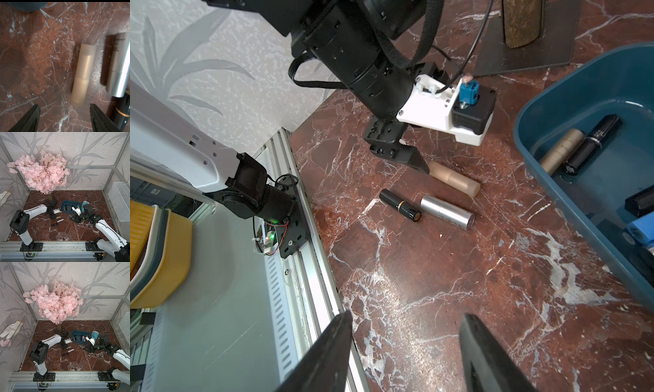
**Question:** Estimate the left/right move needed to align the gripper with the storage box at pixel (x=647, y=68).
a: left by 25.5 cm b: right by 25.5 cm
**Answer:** b

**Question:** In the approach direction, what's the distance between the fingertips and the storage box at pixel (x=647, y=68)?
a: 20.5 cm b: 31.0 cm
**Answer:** a

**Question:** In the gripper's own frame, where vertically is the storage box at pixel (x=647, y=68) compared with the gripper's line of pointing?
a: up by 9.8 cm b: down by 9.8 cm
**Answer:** a

